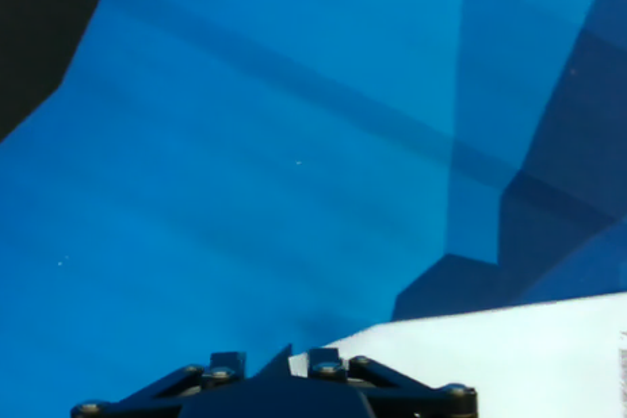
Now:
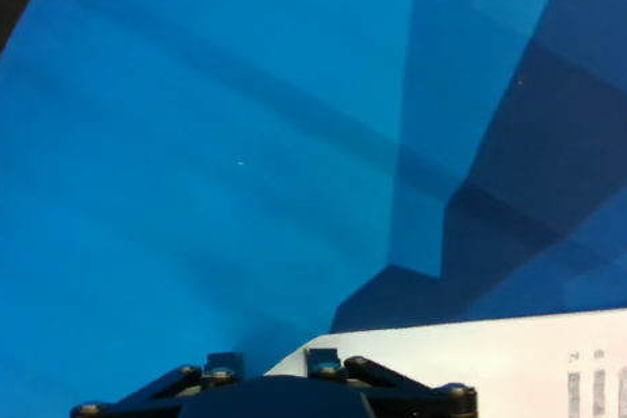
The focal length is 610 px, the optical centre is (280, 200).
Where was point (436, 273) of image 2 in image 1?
[494, 260]
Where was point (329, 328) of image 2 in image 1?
[390, 315]
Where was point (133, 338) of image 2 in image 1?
[204, 333]
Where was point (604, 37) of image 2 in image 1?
out of view
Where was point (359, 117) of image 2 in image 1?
[413, 113]
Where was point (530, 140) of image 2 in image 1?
[581, 127]
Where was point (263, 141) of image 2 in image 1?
[321, 141]
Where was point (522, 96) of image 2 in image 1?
[573, 85]
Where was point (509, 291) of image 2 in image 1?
[564, 274]
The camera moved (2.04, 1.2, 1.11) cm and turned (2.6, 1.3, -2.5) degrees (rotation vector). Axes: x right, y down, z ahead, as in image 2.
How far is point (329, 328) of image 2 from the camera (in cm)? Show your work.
In image 1: (390, 315)
Lens distortion: small
Corrected for the turn = (390, 315) rotated by (-2.6, -1.3, 2.5) degrees = (371, 348)
Parallax in x = 371 − 329 = 42 px
Pixels from centre = 371 − 280 = 91 px
Depth = (focal length × move right − pixels from centre × move ahead) ÷ parallax = (610 × 2.04 − 91 × 1.11) ÷ 42 = (1244.4 − 101.01) ÷ 42 = 1143.39 ÷ 42 = 27.2 cm
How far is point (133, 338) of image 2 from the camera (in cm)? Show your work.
In image 1: (204, 333)
Lens distortion: small
Corrected for the turn = (204, 333) rotated by (-2.6, -1.3, 2.5) degrees = (183, 359)
Parallax in x = 183 − 133 = 50 px
Pixels from centre = 183 − 280 = -97 px
Depth = (focal length × move right − pixels from centre × move ahead) ÷ parallax = (610 × 2.04 − (-97) × 1.11) ÷ 50 = (1244.4 − (-107.67)) ÷ 50 = 1352.07 ÷ 50 = 27.0 cm
